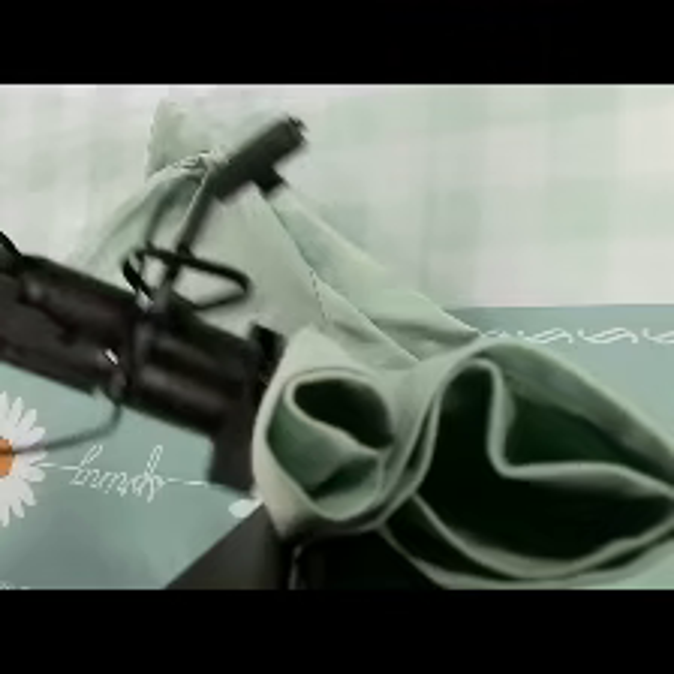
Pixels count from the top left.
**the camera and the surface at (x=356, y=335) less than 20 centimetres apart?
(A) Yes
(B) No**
B

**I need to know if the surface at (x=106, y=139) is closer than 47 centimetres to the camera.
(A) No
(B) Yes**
A

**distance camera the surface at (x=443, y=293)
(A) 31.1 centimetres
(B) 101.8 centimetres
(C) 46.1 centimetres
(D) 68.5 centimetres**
C

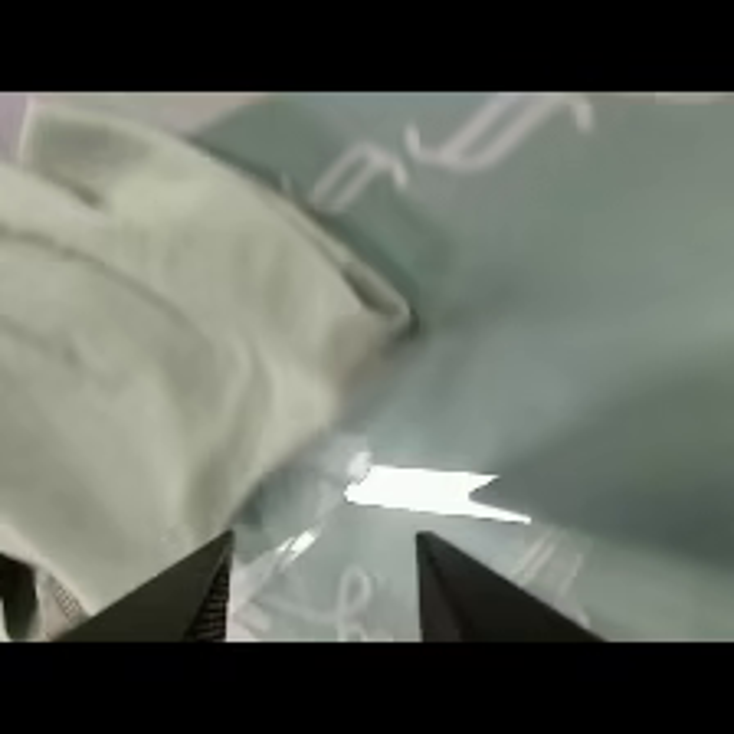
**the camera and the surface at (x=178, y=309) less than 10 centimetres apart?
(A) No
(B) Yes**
A

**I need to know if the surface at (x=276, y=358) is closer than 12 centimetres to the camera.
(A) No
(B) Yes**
A

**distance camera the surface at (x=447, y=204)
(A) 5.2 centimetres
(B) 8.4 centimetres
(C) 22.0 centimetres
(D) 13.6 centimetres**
D

